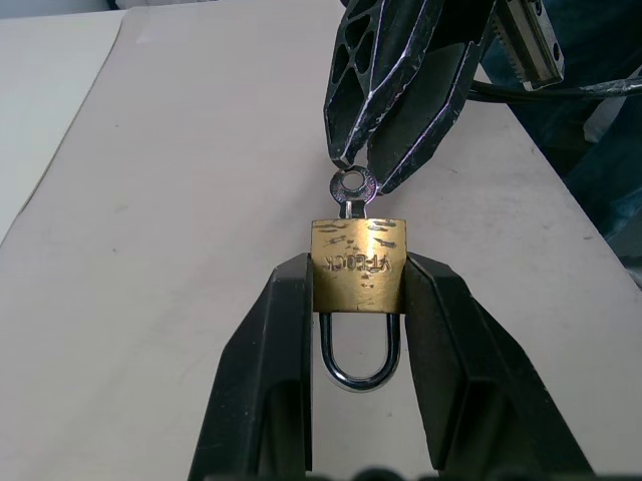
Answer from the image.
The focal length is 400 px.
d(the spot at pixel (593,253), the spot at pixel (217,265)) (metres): 0.21
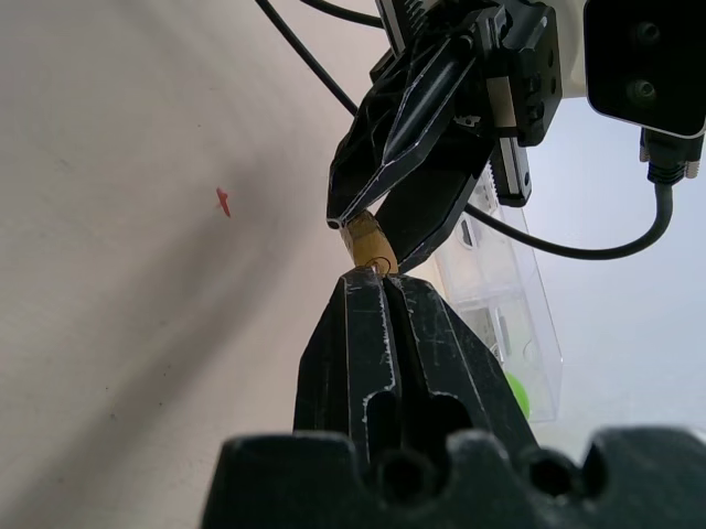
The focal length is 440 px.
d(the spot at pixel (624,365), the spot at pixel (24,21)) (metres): 0.68
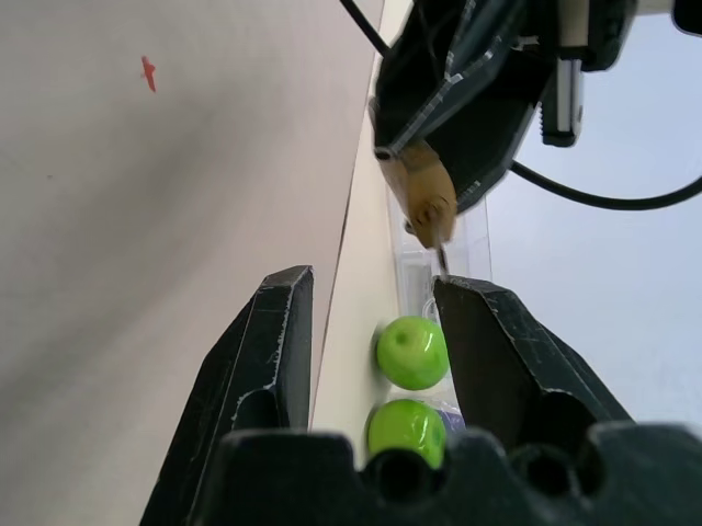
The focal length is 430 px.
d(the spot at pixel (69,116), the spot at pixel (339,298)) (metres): 0.24
